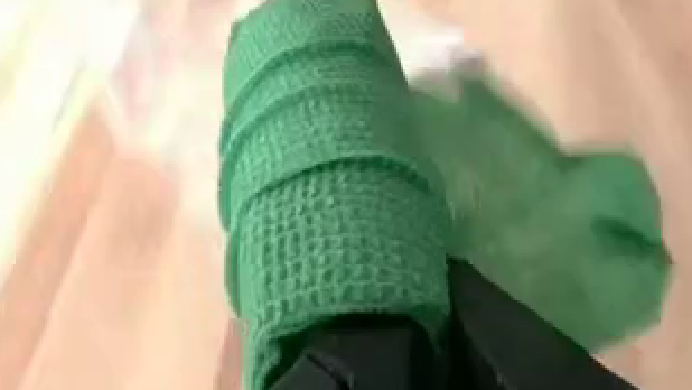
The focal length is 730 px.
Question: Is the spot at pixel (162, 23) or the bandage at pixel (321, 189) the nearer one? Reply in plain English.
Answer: Looking at the spot at pixel (162, 23) and the bandage at pixel (321, 189), the camera sits closer to the bandage at pixel (321, 189).

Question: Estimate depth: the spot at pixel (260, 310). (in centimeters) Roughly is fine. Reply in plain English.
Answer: Looking through the camera, the spot at pixel (260, 310) is about 9 centimeters away.

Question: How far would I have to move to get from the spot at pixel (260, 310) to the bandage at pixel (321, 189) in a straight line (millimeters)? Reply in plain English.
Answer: The segment joining the spot at pixel (260, 310) and the bandage at pixel (321, 189) has a length of 19 millimeters.

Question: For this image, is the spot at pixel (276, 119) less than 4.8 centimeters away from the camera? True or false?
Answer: False.

